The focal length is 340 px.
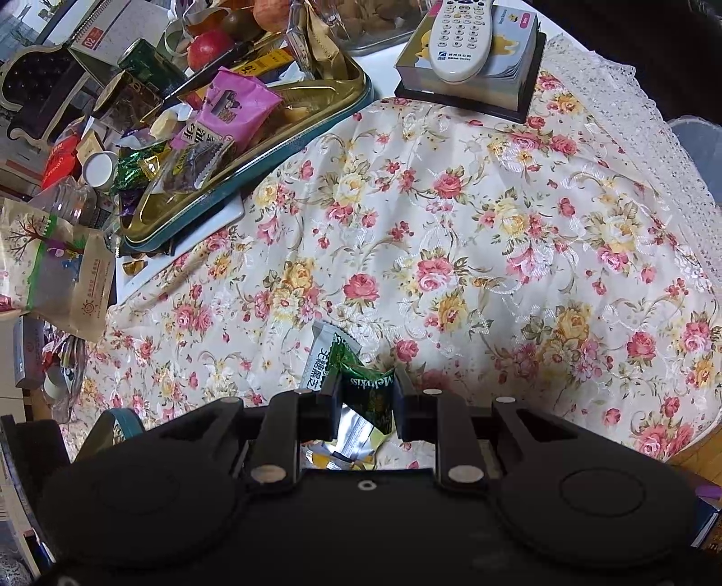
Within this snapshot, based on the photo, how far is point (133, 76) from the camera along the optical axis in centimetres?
31.5

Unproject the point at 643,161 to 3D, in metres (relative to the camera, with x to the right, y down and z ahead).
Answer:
(0.229, -0.113, 0.195)

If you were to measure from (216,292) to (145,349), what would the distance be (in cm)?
13.3

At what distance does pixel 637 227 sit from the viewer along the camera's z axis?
18.4 cm

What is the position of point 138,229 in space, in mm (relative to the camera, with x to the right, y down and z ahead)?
(-230, -66, 273)

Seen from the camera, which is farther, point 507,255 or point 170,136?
point 170,136

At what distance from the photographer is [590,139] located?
21.5 centimetres

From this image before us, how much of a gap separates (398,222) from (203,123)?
204mm

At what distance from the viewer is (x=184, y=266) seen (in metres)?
0.302

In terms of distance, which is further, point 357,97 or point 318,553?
point 357,97

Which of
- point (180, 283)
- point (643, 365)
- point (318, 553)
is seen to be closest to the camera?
point (318, 553)

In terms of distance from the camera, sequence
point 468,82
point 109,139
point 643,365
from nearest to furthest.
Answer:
1. point 643,365
2. point 468,82
3. point 109,139

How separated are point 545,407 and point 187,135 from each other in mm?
384

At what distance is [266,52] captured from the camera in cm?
29.9

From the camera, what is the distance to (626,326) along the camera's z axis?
188 mm

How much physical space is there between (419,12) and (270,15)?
0.670 ft

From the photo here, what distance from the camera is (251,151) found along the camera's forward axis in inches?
10.45

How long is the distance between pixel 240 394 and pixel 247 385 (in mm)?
13

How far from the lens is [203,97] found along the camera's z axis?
10.55 inches

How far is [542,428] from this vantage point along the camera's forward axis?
71 millimetres

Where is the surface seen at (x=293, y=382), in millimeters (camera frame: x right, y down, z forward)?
(-61, 69, 259)

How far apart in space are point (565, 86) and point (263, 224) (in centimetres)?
31.1
